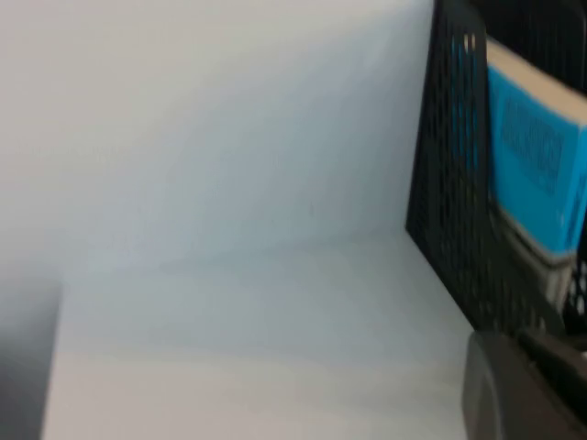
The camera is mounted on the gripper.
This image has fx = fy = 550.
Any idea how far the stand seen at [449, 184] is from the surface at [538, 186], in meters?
Approximately 0.126 m.
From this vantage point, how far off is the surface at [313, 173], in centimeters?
The camera is 58.7 cm from the surface at [313, 173].
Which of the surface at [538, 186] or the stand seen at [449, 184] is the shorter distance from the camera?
Looks like the surface at [538, 186].
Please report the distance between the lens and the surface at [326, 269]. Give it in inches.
The surface at [326, 269] sits about 24.3 in away.
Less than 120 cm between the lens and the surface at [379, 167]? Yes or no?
Yes
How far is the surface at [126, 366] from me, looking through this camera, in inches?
Close to 20.2 in.
